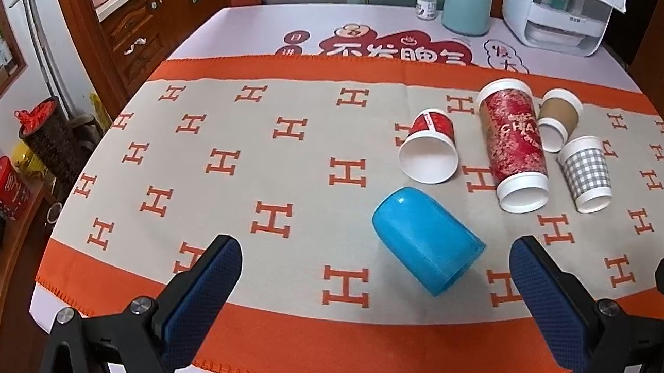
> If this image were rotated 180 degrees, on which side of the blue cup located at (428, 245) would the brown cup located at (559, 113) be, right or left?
left
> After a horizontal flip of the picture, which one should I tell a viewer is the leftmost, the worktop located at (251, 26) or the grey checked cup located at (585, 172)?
the grey checked cup
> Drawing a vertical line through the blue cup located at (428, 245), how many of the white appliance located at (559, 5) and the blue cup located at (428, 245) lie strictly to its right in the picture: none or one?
one
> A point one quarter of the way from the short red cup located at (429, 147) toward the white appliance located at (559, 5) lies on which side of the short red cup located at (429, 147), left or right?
right
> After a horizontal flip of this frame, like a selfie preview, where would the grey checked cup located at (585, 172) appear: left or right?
left
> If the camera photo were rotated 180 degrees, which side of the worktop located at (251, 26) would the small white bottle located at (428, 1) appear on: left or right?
left
